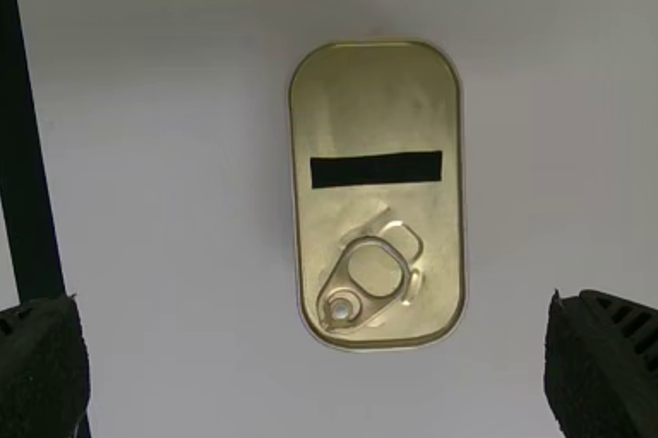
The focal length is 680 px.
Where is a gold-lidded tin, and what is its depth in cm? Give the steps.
Position in the image: (376, 105)
Edge pixels: (373, 42), (381, 348)
Span in pixels = sqrt((381 - 373)**2 + (348 - 42)**2) = 306 px
Actual span ~ 10.0 cm
Distance = focal length * actual span / span in pixels = 680 * 10.0 / 306 = 22.2 cm
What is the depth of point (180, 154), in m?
0.260
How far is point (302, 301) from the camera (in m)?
0.225
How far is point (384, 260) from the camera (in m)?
0.224
